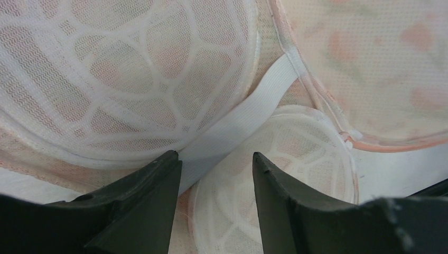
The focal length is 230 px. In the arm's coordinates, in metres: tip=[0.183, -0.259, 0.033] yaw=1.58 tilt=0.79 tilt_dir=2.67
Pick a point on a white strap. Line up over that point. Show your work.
White strap: at (209, 149)
Where the gripper would land: (205, 148)
Gap right in the picture ≈ 0.003 m
Gap up in the picture ≈ -0.001 m
Picture right, in the arm's axes = (cos(yaw), sin(yaw)) = (cos(1.58), sin(1.58)) = (-0.009, 1.000)
Picture up, in the arm's axes = (-sin(yaw), cos(yaw)) = (-1.000, -0.009)
Move = gap right × picture right + gap up × picture up = 0.003 × (-0.009, 1.000) + (-0.001) × (-1.000, -0.009) = (0.001, 0.003) m
Target = tip + move = (0.183, -0.259) + (0.001, 0.003) = (0.184, -0.256) m
Length of the move = √(0.001² + 0.003²) = 0.003 m
Lined up to begin with (within 0.02 m)? 0.003 < 0.02, so yes
